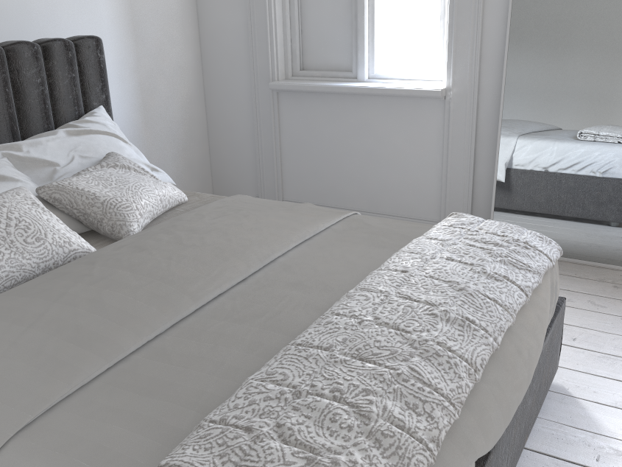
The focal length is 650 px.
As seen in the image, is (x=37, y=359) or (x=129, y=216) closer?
(x=37, y=359)

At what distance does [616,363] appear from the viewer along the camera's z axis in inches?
93.7

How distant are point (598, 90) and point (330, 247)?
1762 millimetres

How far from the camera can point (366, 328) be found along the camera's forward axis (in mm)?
1422

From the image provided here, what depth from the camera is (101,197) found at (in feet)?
7.30

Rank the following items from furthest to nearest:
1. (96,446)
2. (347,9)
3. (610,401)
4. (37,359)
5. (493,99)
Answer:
(347,9)
(493,99)
(610,401)
(37,359)
(96,446)

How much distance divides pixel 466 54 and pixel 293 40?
3.67ft

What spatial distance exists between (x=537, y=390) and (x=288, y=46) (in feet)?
8.85

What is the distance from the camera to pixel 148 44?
382 cm

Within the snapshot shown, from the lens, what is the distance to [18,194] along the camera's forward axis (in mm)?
2053

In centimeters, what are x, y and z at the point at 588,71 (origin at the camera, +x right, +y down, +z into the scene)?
(129, -75, 305)

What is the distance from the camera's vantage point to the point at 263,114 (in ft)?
13.5

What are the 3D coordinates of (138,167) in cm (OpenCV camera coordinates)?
(-68, -26, 257)

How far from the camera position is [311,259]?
76.9 inches

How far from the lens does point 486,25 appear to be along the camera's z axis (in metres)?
3.28

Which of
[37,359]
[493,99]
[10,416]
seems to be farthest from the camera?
[493,99]

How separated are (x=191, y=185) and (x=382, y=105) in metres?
1.41

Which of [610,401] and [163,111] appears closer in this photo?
[610,401]

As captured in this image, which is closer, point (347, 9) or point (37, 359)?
point (37, 359)

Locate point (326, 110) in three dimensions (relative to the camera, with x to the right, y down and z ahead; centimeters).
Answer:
(9, -73, 389)

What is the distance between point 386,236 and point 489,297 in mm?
591

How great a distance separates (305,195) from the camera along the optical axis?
13.6 feet

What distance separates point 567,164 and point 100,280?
7.80ft
